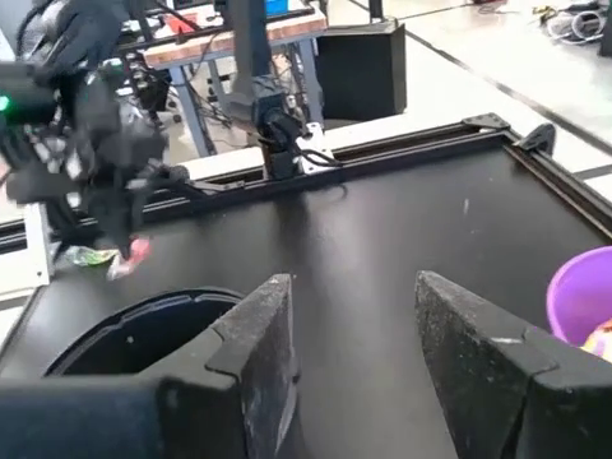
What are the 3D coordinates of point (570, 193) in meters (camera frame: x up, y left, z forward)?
(0.047, -0.341, 0.527)

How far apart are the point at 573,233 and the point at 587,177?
5.729ft

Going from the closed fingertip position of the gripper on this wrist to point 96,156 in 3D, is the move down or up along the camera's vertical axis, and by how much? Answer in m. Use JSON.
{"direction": "up", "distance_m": 0.090}

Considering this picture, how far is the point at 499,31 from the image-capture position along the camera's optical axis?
383.7cm

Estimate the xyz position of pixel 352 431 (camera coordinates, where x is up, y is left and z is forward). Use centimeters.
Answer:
(-17.0, -3.9, 34.8)

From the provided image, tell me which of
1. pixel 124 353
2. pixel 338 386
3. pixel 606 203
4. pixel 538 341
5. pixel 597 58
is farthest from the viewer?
pixel 597 58

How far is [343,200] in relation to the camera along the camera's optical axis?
620 mm

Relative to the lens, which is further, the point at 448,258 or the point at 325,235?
the point at 325,235

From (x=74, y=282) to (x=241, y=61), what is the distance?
15.07 inches

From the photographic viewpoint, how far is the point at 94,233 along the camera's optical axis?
66.3 cm

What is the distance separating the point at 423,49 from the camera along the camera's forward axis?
12.489 ft

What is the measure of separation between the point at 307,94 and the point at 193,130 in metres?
0.57

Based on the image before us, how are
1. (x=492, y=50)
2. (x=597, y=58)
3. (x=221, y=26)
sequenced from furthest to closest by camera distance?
1. (x=492, y=50)
2. (x=597, y=58)
3. (x=221, y=26)

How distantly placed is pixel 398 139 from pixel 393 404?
473 millimetres

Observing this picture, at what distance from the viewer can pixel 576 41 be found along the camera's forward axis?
328.1 cm

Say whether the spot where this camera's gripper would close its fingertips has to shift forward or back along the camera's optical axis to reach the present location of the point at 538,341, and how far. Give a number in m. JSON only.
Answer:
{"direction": "back", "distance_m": 0.041}

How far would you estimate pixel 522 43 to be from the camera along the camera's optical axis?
137.31 inches

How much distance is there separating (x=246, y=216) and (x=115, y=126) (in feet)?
0.85

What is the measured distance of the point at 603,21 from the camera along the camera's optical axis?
10.211 ft

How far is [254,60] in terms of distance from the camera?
560mm

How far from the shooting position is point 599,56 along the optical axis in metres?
3.00

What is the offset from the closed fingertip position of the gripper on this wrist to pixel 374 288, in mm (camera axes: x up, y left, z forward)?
(-50, -66, 363)

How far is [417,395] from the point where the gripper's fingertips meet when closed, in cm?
29.8

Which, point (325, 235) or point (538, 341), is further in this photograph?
point (325, 235)

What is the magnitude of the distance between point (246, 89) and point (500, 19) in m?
4.53

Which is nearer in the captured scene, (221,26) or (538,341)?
(538,341)

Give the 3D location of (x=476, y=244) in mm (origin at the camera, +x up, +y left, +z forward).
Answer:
(-18, -207, 500)
